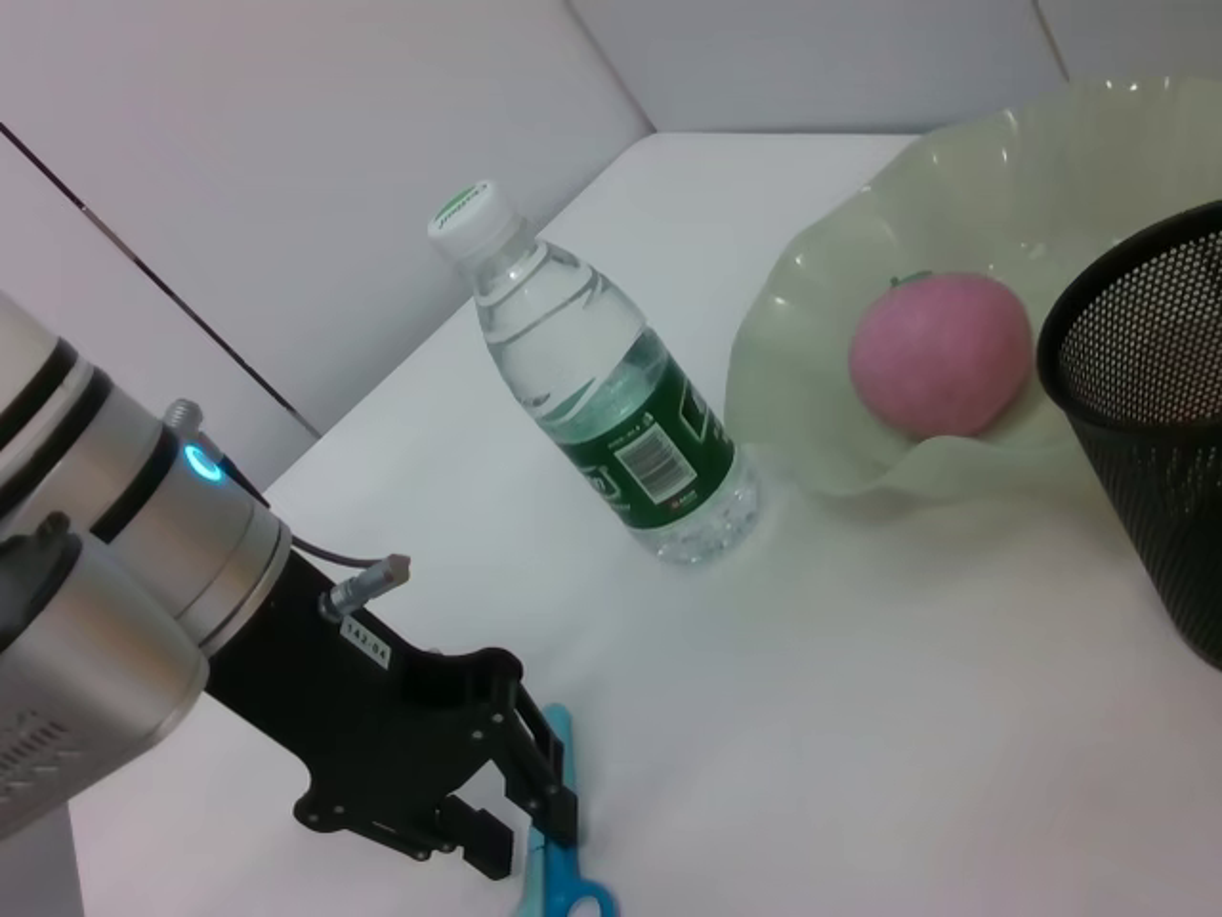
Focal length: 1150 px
Can you estimate how long the bottle is in centimetres?
Answer: Estimated 17.9cm.
open gripper how much for the bottle in centimetres?
Answer: 5.8cm wide.
Quick one: depth of the pink peach in centimetres?
Answer: It's roughly 41.8cm from the lens.
